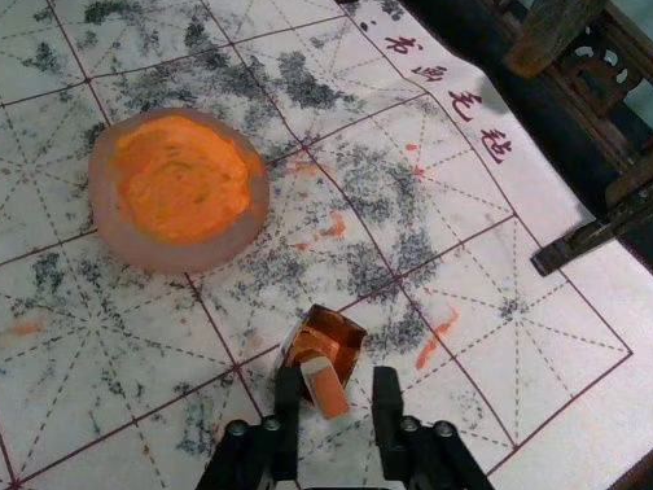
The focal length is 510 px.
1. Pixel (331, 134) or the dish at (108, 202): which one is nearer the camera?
the dish at (108, 202)
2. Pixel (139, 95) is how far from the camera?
roughly 30.7 centimetres
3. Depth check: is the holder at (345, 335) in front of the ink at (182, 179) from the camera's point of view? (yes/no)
yes
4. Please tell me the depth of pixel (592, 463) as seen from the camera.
roughly 25.6 centimetres
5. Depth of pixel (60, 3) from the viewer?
roughly 32.7 centimetres
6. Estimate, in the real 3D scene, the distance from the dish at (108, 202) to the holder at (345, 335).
roughly 13.8 centimetres
